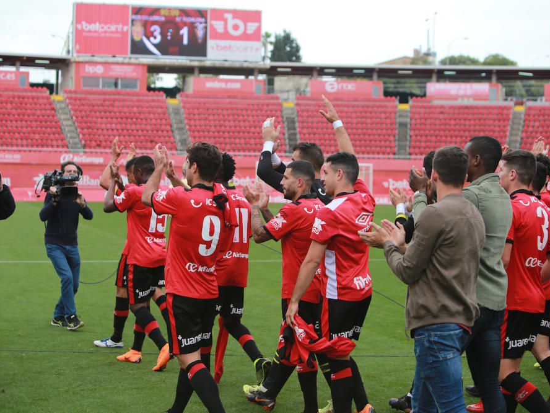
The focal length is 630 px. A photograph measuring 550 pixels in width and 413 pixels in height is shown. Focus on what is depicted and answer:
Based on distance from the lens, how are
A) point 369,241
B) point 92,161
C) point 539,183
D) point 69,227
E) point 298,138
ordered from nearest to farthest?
point 369,241 < point 539,183 < point 69,227 < point 92,161 < point 298,138

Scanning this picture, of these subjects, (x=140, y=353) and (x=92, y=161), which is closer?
(x=140, y=353)

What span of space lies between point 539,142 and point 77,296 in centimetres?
746

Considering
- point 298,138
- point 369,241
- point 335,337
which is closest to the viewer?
point 369,241

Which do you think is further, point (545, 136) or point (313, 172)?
point (545, 136)

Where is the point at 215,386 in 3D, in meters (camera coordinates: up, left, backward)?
(-1.39, 0.46, -4.89)

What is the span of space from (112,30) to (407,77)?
72.9ft

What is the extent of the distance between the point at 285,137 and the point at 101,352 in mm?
32067

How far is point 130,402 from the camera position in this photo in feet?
18.7

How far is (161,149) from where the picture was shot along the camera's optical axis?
17.2 feet

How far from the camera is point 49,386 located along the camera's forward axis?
607cm

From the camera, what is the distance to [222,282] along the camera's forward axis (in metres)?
6.11

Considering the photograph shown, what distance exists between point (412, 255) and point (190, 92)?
39366mm

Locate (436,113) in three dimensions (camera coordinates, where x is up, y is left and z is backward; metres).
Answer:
(6.00, -10.49, -41.01)

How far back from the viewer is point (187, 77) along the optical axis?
45472 millimetres

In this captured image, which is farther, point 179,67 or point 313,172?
point 179,67

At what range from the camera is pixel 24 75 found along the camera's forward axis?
127ft

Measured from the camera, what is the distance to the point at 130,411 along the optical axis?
5.50 meters

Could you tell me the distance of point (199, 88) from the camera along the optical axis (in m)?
41.2

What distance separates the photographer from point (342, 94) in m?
42.8

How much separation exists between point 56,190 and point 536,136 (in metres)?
36.2

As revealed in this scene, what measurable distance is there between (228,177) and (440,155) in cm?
278

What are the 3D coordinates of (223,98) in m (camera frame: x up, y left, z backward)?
(6.97, 3.34, -40.69)
